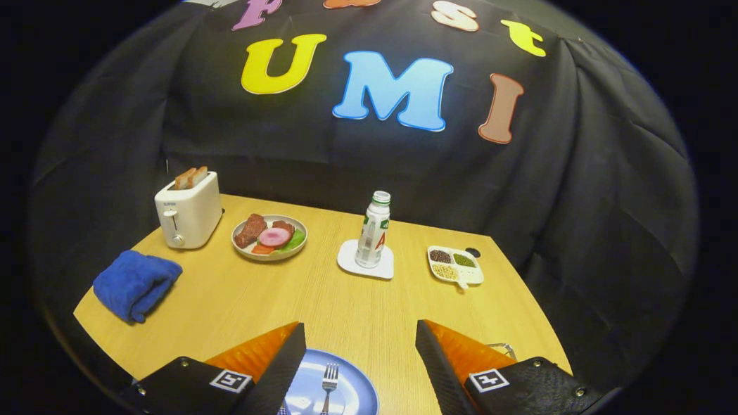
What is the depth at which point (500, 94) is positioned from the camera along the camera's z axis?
1.759 ft

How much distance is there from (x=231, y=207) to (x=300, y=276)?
15.57 inches

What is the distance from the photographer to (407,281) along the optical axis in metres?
0.45

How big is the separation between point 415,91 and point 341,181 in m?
0.36

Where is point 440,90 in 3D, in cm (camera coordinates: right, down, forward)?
(19.6, -38.2, 54.8)

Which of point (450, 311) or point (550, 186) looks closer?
point (450, 311)

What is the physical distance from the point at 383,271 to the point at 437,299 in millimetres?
132

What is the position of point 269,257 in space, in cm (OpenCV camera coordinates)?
(-20.5, 11.2, 43.1)

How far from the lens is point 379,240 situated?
1.459 ft

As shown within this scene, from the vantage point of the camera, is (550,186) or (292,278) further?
(550,186)

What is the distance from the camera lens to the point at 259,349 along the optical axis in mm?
75

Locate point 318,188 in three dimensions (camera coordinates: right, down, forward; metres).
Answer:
(-0.150, -0.068, 0.674)

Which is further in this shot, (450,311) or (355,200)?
(355,200)

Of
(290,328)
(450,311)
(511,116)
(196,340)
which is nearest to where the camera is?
(290,328)

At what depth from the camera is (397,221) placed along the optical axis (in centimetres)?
71.2

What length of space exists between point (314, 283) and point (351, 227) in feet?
0.81

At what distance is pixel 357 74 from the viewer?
0.53 m

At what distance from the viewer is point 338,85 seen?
1.798 feet

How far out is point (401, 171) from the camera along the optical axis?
25.66 inches

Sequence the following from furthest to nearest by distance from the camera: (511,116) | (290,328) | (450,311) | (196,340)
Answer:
1. (511,116)
2. (450,311)
3. (196,340)
4. (290,328)

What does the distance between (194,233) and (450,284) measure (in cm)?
58.7

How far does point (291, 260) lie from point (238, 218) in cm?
25.5

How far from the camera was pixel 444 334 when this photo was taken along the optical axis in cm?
9.9
